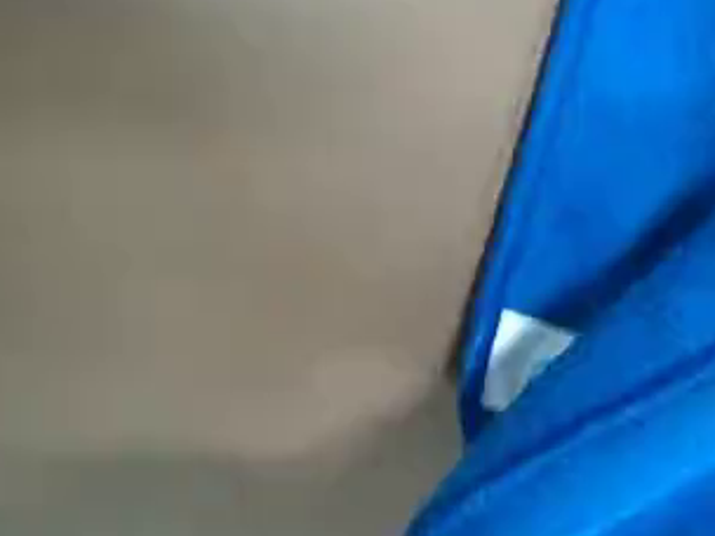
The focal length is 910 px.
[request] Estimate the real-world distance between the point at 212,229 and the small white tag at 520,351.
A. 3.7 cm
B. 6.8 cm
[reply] B
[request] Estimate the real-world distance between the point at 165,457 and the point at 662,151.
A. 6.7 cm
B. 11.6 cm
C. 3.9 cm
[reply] B
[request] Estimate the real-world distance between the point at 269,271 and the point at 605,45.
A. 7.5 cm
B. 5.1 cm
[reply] A
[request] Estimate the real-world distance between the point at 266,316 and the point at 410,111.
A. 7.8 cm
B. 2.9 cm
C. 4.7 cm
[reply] C
